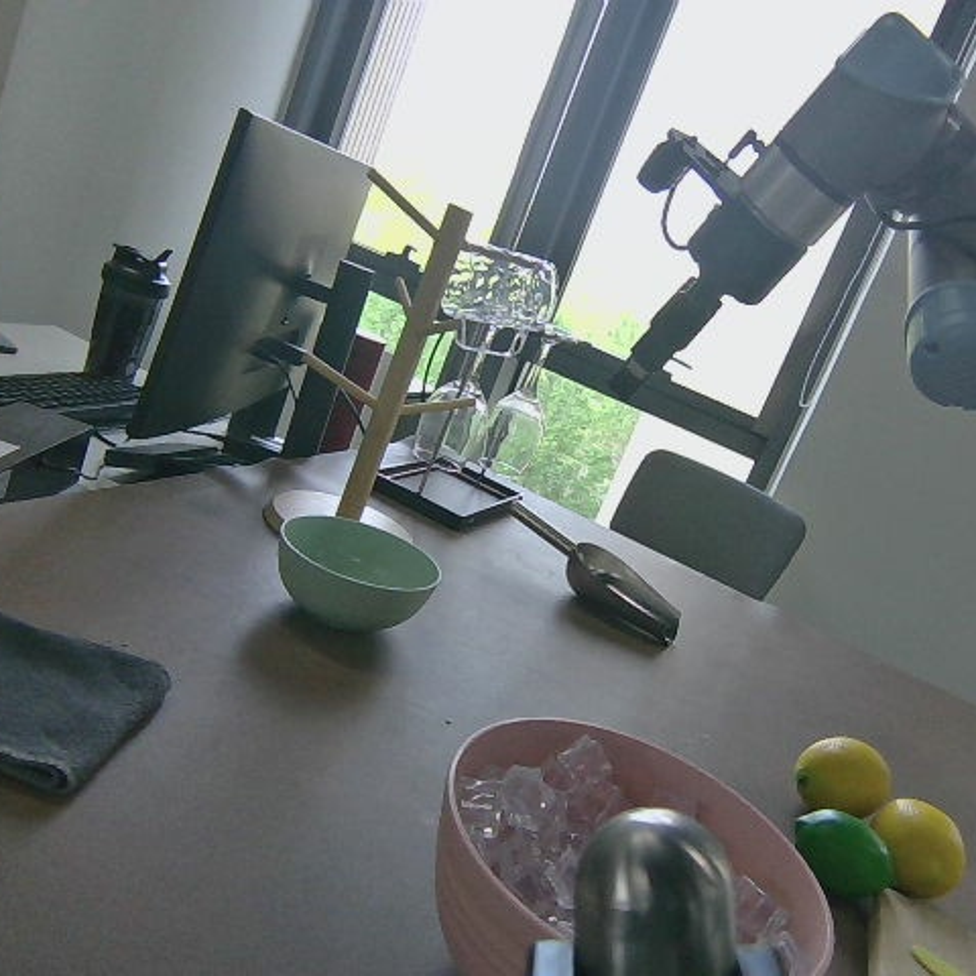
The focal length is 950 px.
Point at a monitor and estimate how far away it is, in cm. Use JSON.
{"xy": [287, 198], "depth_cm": 97.8}
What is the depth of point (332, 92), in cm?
288.1
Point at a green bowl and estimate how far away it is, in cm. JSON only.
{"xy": [336, 578], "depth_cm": 70.5}
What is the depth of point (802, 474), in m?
2.341
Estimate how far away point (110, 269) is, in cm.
136.8
